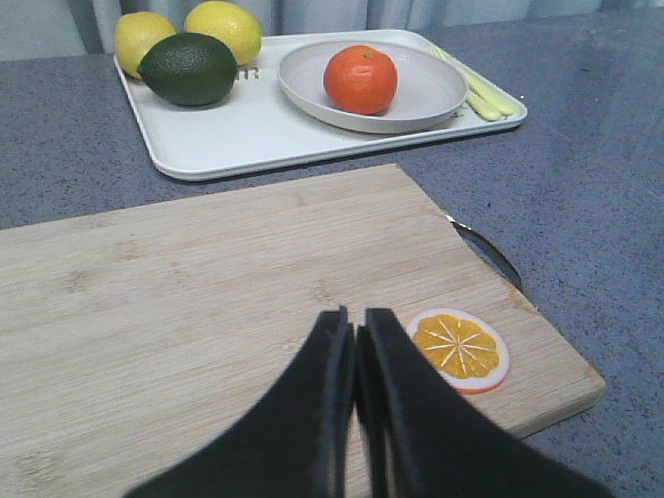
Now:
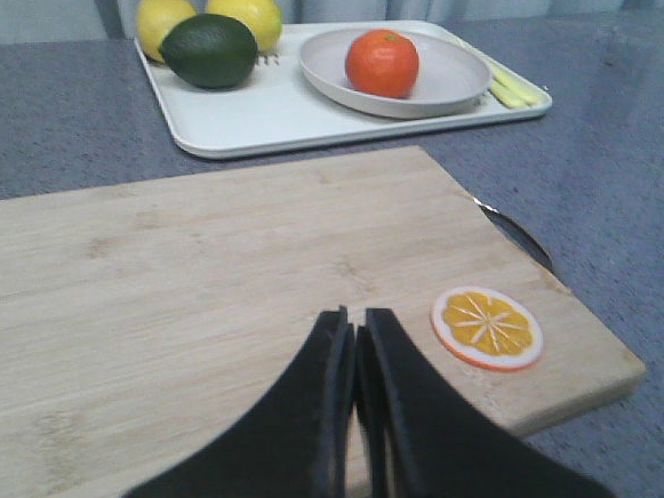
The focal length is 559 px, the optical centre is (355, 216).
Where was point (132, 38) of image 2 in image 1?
[110, 53]
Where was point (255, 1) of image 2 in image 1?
[234, 17]
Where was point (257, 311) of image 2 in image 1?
[234, 341]
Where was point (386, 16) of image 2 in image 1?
[367, 25]
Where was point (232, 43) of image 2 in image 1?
[211, 62]
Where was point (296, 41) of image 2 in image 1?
[276, 55]
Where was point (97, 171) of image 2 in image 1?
[77, 198]
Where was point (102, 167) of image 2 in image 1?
[81, 193]
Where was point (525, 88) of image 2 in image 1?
[501, 99]
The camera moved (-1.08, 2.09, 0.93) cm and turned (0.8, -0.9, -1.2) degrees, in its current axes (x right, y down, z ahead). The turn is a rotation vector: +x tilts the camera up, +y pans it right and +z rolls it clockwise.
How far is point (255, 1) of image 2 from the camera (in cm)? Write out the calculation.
Match in image 1: (234, 17)
Lens distortion: small
Corrected for the turn = (234, 17) rotated by (-0.8, 0.9, 1.2) degrees = (248, 24)
Disparity in y = 24 - 1 = 23 px
Pixels from centre = 24 - 216 = -192 px
Depth = (focal length * move down - pixels from centre * move ahead) / disparity = (559 * 2.09 - (-192) * 0.93) / 23 = (1168.31 - (-178.56)) / 23 = 1346.87 / 23 = 58.6 cm
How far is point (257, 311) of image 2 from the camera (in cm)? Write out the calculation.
Match in image 1: (234, 341)
Lens distortion: small
Corrected for the turn = (234, 341) rotated by (-0.8, 0.9, 1.2) degrees = (240, 346)
Disparity in y = 346 - 311 = 35 px
Pixels from centre = 346 - 216 = 130 px
Depth = (focal length * move down - pixels from centre * move ahead) / disparity = (559 * 2.09 - 130 * 0.93) / 35 = (1168.31 - 120.9) / 35 = 1047.41 / 35 = 29.9 cm
